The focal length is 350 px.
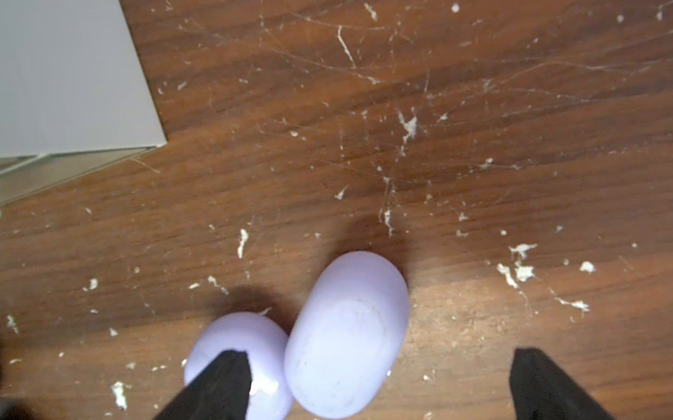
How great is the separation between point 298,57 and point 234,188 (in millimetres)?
62

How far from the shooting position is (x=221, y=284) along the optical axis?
0.173m

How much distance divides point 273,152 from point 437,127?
0.071m

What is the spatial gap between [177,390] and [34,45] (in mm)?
152

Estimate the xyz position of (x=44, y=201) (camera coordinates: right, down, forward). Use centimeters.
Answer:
(-14.5, -0.5, 18.8)

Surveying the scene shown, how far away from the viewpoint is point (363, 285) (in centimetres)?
12.6

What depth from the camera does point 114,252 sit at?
7.22 inches

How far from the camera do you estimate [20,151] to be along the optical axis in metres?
0.108

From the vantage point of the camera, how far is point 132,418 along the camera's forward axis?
0.199 metres

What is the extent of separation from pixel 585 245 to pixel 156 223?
0.617 ft

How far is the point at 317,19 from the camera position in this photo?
139 mm

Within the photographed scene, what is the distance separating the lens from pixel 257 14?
14.5 centimetres

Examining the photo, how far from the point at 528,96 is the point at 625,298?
0.272 feet

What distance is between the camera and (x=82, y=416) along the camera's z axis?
0.207m

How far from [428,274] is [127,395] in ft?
0.542

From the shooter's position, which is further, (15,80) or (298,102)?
(298,102)

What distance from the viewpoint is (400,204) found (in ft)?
0.477

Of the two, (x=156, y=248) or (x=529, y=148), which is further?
(x=156, y=248)

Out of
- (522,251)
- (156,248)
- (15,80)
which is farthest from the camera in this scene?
(156,248)

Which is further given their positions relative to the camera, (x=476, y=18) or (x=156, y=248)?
(x=156, y=248)

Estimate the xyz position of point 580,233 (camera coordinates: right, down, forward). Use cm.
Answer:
(9.6, 0.9, 13.0)

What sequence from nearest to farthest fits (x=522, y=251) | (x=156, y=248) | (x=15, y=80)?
(x=15, y=80)
(x=522, y=251)
(x=156, y=248)

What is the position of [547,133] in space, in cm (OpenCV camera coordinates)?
(8.2, -2.8, 12.6)
